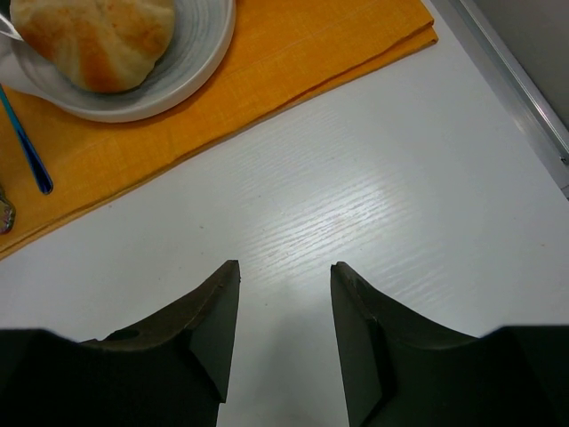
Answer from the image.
Question: Taking depth into account, what's the distance between the spot at pixel 216,28 and the spot at pixel 61,295?
Answer: 24.4cm

Question: Check whether the distance from the camera to the spot at pixel 236,62 is below 53cm. Yes or no?
Answer: yes

Question: Please compute the straight-line distance between the spot at pixel 32,68 and the spot at pixel 113,52.
Answer: 9.1cm

Question: How far is the spot at pixel 417,199 from where the picture was taken?
Answer: 26.2cm

Question: How far is the spot at pixel 61,295 from where the picture was taken?
Answer: 26.5cm

Question: camera to the spot at pixel 32,68 distance pls
Answer: 28.4cm

